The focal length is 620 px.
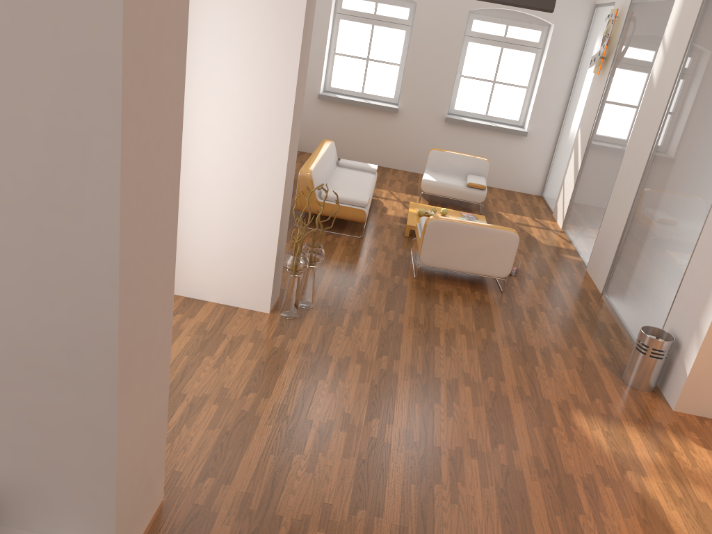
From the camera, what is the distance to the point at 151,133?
2.07 metres

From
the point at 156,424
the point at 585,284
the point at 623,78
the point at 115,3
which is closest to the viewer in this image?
the point at 115,3

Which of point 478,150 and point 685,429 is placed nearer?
point 685,429

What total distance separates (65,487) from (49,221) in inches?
43.3

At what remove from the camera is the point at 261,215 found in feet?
15.3

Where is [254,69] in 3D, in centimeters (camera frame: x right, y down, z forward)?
(-71, -138, 429)

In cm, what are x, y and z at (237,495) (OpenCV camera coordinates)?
(-60, 116, 313)

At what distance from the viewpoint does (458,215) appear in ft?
26.0

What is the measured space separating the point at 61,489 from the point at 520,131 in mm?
8923

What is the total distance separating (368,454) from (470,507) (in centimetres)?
64

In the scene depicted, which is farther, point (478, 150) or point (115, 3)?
point (478, 150)

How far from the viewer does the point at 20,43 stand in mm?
1794

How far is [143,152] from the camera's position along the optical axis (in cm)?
204

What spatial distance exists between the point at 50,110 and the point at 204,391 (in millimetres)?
2385

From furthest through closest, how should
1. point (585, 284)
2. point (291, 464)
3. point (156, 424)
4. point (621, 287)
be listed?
point (585, 284), point (621, 287), point (291, 464), point (156, 424)

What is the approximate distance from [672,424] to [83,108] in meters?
4.32

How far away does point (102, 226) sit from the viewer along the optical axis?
1977 mm

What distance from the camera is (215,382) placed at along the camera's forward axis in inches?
157

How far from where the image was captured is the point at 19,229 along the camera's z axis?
6.62 ft

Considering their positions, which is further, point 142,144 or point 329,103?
point 329,103

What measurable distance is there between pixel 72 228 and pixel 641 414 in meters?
4.05

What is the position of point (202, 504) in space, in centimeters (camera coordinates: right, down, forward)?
(-76, 117, 304)

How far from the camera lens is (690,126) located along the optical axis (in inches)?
208
